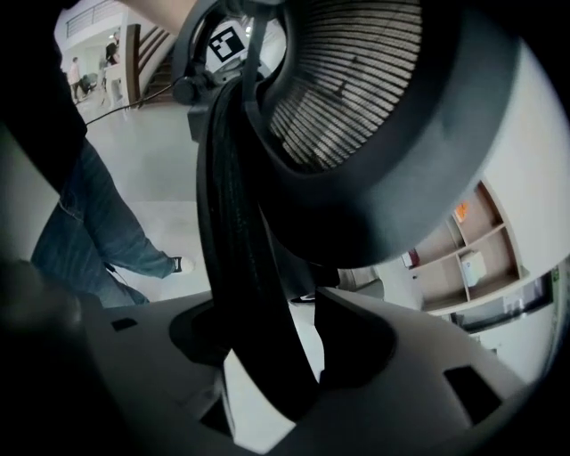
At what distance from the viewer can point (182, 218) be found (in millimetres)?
895

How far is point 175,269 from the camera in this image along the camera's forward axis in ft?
2.416

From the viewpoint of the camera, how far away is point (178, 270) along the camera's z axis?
0.746m

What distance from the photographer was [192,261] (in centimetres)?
83.1

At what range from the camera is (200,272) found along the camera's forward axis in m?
0.826

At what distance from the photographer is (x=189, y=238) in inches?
34.62

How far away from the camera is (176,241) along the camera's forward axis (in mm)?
833

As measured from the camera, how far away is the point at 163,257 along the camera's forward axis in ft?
2.177
